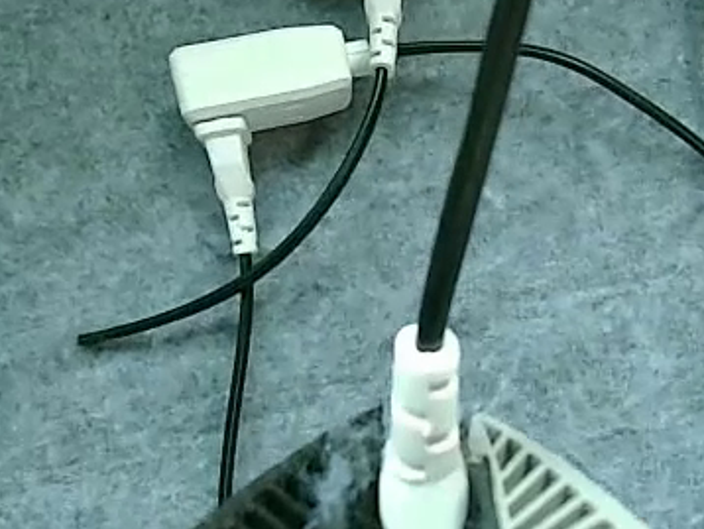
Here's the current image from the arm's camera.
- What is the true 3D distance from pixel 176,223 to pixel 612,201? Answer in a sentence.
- From pixel 176,223 to pixel 612,201 it is 134 mm.
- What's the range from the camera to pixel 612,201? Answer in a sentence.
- By my estimate, pixel 612,201 is 271 mm from the camera.
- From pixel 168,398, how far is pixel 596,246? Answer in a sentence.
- In the real scene, pixel 168,398 and pixel 596,246 are separated by 137 mm, point to point.
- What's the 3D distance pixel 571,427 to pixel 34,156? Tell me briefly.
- Straight-line distance, pixel 571,427 to pixel 34,156: 183 mm.
